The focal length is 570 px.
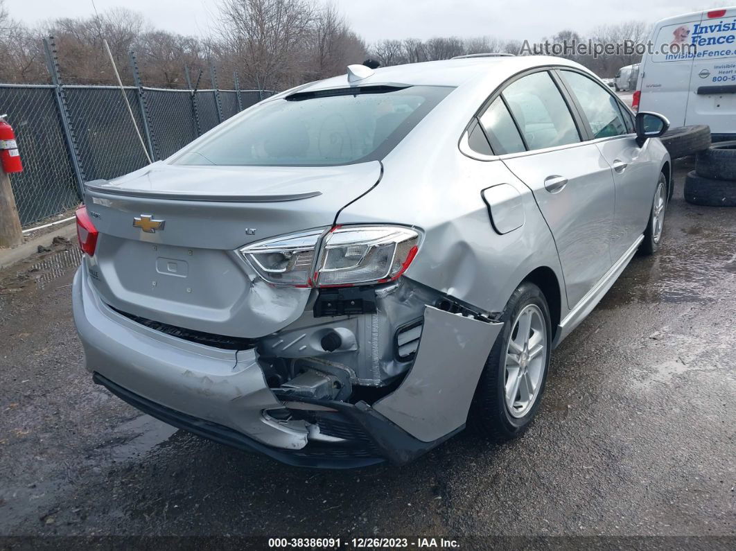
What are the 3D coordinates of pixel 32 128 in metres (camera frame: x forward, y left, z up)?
(7.44, 4.35, 1.90)

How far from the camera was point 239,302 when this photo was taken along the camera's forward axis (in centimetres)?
192

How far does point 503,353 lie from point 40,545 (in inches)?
75.8

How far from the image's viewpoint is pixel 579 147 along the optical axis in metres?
3.16

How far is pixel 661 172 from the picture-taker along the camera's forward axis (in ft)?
16.0

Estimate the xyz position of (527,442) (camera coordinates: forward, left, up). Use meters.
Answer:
(2.62, -0.73, -0.76)

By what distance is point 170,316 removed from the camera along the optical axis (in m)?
2.09

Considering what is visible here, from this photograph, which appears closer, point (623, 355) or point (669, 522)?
point (669, 522)

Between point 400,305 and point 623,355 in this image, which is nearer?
point 400,305

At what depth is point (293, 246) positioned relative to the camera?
1.82 meters

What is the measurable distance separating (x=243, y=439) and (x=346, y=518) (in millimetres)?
559

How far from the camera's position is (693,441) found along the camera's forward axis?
100 inches

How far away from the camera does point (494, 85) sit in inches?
106

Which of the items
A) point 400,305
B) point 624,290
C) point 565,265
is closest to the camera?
point 400,305

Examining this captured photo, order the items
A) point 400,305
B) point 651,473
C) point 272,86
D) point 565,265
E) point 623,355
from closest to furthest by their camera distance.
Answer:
1. point 400,305
2. point 651,473
3. point 565,265
4. point 623,355
5. point 272,86

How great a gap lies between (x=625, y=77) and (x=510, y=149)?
3392 cm

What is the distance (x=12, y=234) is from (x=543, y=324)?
596cm

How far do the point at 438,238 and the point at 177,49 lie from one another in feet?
122

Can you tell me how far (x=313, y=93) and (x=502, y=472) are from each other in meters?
2.10

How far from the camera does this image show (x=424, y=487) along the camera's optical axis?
93.7 inches

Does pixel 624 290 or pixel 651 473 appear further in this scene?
pixel 624 290

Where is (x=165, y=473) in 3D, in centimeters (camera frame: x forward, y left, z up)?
(257, 90, -89)

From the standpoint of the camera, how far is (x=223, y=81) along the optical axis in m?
23.7
